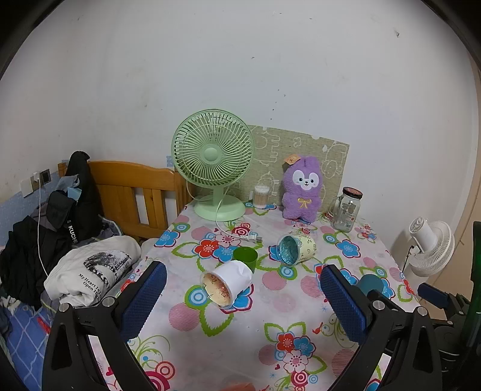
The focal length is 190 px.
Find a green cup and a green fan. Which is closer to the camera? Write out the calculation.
Green cup: pixel (244, 254), depth: about 38.9 cm
Green fan: pixel (212, 144), depth: about 42.8 cm
Comparison: 38.9 < 42.8
Closer: green cup
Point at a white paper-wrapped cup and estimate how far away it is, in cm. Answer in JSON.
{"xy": [226, 281], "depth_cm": 27.8}
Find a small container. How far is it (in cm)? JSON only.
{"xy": [294, 249], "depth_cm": 41.4}
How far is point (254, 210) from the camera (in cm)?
65.9
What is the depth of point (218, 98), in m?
0.56
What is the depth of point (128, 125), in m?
0.62
